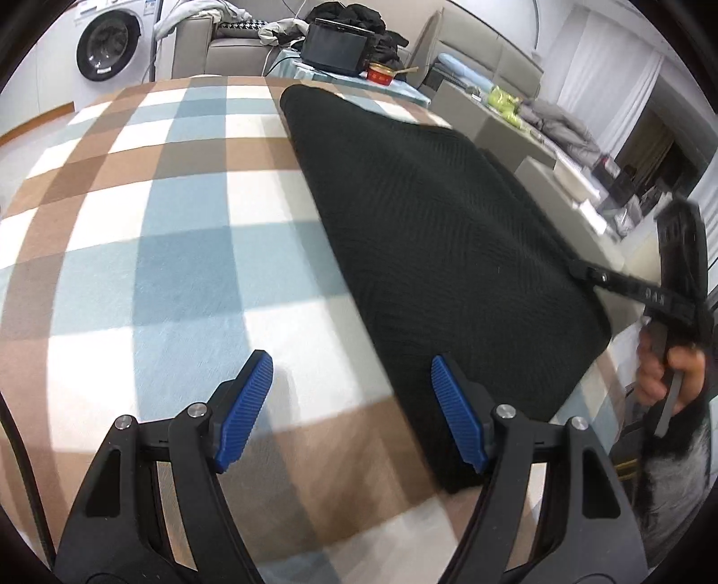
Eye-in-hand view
Estimate how far from the lens the spot at pixel (x=536, y=93) is. In mm, please. Roughly is fine.
Answer:
2885 mm
In this picture, how far from the camera is the spot at pixel (x=447, y=72) (mm)? Roughly is fine.
Answer:
2569 mm
What is the direct line distance between the spot at pixel (x=406, y=478) and the spot at pixel (x=536, y=93) (mm)? Roughly is fine.
Answer:
5057 mm
Which one's further back, the spot at pixel (x=406, y=249) or the spot at pixel (x=565, y=217)?
Answer:
the spot at pixel (x=565, y=217)
